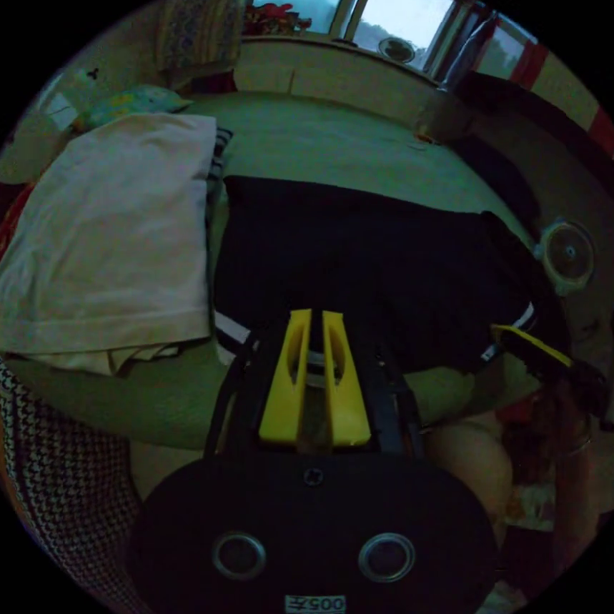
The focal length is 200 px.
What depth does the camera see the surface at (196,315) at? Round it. Its depth is about 9 inches.
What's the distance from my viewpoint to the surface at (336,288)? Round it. It's roughly 12 inches from the lens.
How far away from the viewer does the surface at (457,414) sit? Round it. 10 inches.
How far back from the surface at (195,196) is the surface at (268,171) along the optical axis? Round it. Around 7 inches, I think.
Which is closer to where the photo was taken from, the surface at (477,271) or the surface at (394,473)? I'd say the surface at (394,473).
